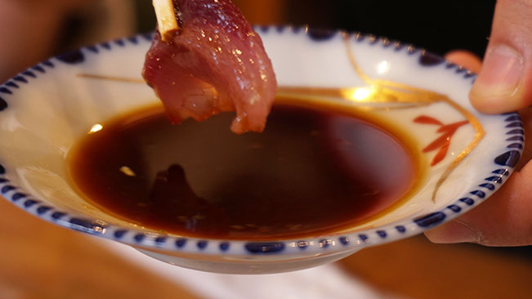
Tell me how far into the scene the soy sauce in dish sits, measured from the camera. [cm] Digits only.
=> 19.8
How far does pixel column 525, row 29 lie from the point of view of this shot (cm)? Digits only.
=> 20.4
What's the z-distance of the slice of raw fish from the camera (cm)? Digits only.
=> 18.8
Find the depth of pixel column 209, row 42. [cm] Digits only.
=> 18.9
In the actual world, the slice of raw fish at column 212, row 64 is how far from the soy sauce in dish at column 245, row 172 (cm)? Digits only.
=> 2.4
